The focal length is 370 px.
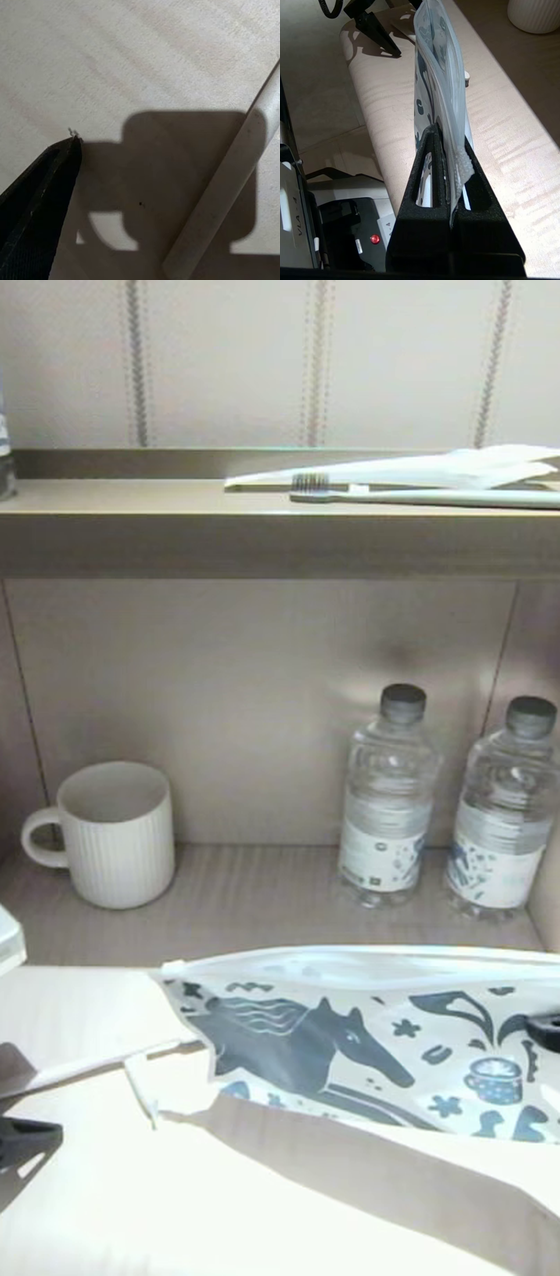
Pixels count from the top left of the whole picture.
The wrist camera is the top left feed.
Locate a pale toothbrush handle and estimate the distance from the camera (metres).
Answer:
[258, 138], 0.116 metres

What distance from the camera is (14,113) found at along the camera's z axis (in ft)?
0.450

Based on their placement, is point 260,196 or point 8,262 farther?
point 260,196

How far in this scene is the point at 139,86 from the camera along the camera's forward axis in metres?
0.129

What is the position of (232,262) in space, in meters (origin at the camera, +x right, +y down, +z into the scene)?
(0.032, 0.043, 0.124)

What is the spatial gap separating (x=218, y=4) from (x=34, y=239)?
92 mm

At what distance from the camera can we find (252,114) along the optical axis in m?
0.118

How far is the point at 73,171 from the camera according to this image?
0.119 meters

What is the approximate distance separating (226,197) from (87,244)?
0.052 meters

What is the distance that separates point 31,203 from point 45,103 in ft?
0.168

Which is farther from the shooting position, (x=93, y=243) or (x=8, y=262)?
(x=93, y=243)

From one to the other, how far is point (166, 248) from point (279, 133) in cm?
5.5

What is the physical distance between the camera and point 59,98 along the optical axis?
134 millimetres

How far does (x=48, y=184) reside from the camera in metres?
0.099

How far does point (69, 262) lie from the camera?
0.442 ft

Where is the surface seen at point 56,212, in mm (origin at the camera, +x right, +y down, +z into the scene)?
(-22, 20, 104)

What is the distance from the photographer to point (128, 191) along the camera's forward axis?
13.1 centimetres
